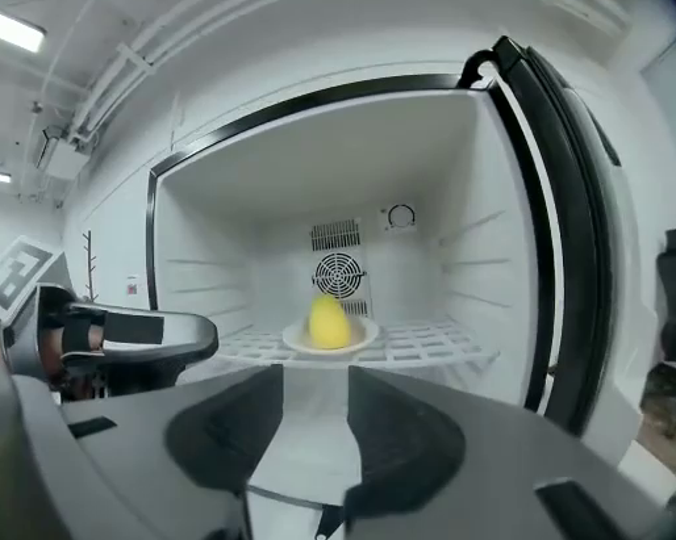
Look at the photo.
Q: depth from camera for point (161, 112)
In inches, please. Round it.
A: Roughly 41 inches from the viewpoint.
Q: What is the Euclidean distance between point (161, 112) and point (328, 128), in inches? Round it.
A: Estimated: 83 inches.
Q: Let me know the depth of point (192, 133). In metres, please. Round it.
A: Its depth is about 0.97 metres.
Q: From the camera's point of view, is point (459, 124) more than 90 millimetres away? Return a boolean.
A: true
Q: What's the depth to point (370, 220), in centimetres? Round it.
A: Around 34 centimetres.
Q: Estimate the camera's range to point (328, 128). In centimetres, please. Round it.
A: 17 centimetres.
